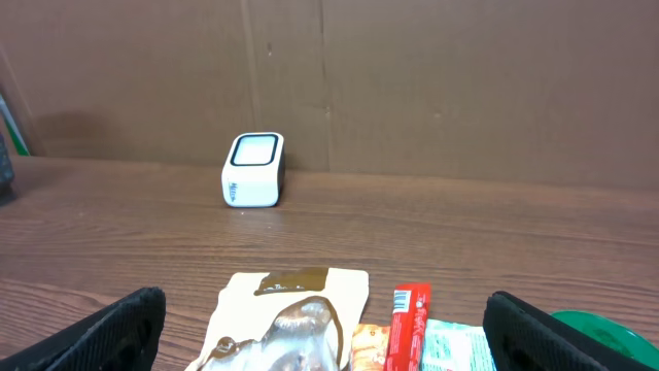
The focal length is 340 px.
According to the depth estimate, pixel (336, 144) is 63 centimetres from the camera.
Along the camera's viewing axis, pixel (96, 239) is 47 centimetres out.
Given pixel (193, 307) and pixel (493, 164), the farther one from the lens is pixel (493, 164).
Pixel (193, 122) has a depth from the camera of 70 centimetres.
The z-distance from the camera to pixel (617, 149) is 51 centimetres.
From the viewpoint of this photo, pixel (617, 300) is 33 centimetres away.
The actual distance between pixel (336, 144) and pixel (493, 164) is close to 28 centimetres.
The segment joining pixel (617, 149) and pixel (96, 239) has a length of 79 centimetres.
